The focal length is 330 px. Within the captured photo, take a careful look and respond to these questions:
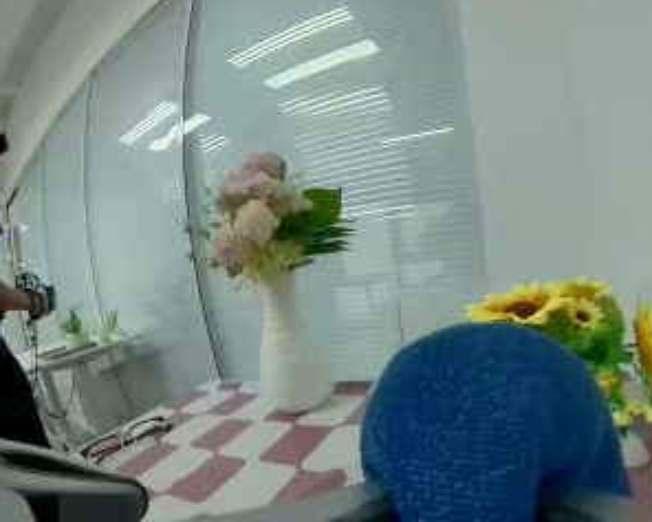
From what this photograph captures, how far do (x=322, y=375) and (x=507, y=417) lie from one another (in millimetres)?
427

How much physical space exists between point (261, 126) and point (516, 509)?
1258 millimetres

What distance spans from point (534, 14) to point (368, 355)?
1050 millimetres

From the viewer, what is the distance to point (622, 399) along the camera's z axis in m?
0.150

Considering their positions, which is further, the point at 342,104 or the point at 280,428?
the point at 342,104

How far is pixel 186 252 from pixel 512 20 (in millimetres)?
1349

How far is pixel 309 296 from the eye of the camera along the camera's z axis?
3.618 ft

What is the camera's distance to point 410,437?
0.076 m

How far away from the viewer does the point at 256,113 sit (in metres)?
1.185

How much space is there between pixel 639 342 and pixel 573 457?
0.610ft

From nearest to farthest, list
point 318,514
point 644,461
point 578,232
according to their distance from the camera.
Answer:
1. point 318,514
2. point 644,461
3. point 578,232

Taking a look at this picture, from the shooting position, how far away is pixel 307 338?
478 mm

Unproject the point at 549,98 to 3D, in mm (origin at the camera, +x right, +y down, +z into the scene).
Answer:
(473, -406, 619)

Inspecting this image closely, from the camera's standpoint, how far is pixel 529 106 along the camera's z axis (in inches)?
25.54

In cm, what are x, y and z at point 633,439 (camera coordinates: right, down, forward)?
(26.1, 16.2, 18.0)

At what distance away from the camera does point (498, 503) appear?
0.058m

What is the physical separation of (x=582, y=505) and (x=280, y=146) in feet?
3.871

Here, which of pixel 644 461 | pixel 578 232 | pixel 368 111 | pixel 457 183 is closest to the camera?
pixel 644 461

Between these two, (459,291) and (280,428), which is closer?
(280,428)

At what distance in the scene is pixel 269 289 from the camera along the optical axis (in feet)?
1.571

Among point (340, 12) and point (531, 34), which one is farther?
point (340, 12)

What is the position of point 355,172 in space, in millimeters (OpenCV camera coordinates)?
(77, -254, 978)

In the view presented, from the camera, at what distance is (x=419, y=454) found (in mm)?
73
